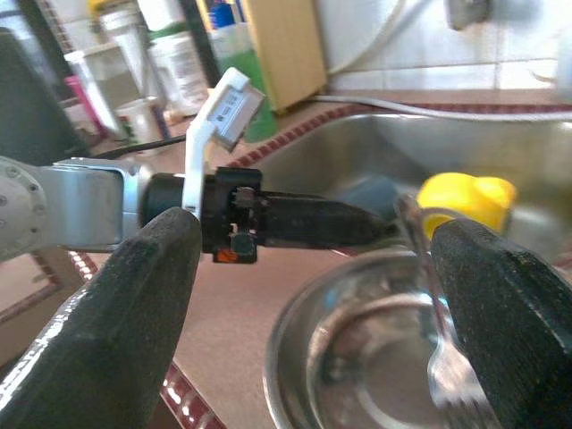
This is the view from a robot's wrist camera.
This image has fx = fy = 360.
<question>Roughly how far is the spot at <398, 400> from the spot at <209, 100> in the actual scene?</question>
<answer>~0.200 m</answer>
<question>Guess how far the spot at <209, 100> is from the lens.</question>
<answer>~0.219 m</answer>
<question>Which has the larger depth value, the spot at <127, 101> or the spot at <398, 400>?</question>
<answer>The spot at <127, 101></answer>
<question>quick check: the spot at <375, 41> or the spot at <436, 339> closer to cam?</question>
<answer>The spot at <436, 339></answer>
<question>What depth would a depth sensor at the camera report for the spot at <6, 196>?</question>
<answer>~0.185 m</answer>
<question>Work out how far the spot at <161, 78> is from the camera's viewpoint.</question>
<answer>~0.862 m</answer>
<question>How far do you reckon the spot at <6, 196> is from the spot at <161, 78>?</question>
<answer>~0.763 m</answer>
